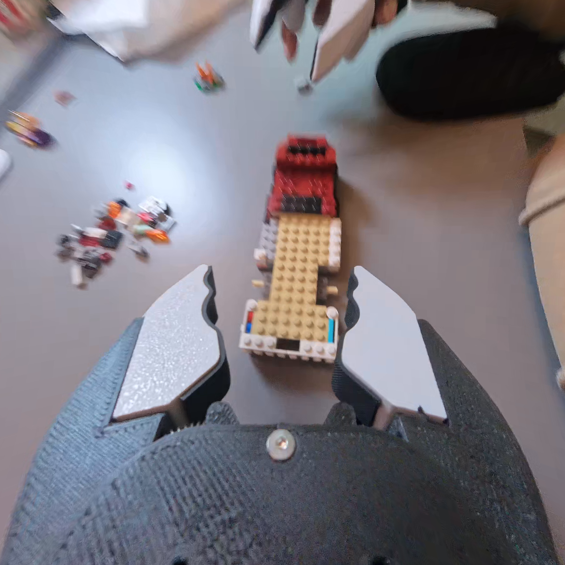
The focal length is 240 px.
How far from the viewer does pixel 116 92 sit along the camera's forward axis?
0.292 m

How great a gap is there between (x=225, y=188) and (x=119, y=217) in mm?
103

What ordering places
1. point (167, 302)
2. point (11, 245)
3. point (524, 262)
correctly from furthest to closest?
1. point (11, 245)
2. point (524, 262)
3. point (167, 302)

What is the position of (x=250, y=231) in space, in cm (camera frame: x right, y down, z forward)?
(-2.9, -4.6, 21.2)

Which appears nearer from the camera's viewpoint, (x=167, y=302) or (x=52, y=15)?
(x=167, y=302)

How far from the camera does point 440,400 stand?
62 mm

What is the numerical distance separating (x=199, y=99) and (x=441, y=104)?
0.859 ft

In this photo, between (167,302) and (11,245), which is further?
(11,245)

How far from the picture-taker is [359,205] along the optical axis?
21.6cm

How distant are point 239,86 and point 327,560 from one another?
0.376 meters

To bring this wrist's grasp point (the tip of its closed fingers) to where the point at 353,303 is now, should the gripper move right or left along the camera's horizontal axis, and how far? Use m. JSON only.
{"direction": "right", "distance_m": 0.030}

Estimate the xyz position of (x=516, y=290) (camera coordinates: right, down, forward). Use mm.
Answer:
(178, 6, 181)

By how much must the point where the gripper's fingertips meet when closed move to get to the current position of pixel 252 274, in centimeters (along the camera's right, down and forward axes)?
(-2.4, 0.2, 5.3)

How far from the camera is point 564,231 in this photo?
145 millimetres

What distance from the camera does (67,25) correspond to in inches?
12.57

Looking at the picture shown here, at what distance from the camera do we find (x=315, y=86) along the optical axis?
0.277 m

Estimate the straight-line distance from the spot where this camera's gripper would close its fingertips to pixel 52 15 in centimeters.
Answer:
57.9

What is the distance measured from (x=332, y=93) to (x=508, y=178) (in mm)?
200

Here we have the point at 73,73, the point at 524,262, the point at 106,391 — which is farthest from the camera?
the point at 73,73

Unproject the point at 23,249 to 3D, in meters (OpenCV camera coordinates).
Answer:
(-0.237, -0.030, 0.217)

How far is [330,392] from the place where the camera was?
0.162 meters

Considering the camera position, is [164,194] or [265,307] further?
[164,194]

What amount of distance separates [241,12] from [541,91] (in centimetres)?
38.8

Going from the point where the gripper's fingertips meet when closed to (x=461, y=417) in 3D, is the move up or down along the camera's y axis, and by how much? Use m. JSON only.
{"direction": "down", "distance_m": 0.042}

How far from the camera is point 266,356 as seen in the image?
0.568 ft

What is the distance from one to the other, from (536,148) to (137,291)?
394mm

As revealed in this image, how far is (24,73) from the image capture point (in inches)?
12.43
